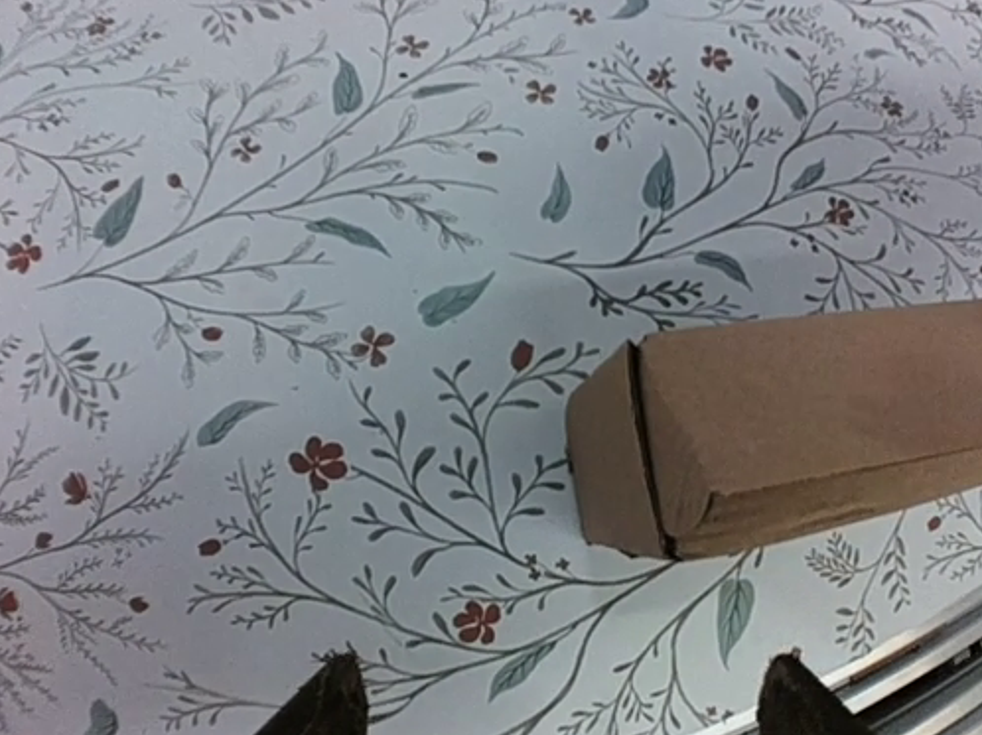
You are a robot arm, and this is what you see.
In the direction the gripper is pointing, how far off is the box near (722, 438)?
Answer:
5.3 centimeters.
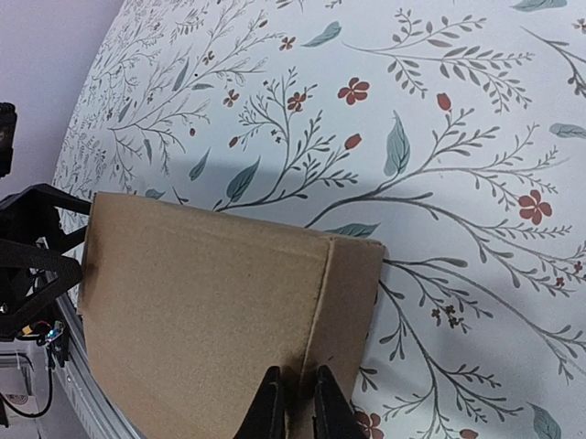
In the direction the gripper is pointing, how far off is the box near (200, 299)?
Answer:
3.0 centimeters.
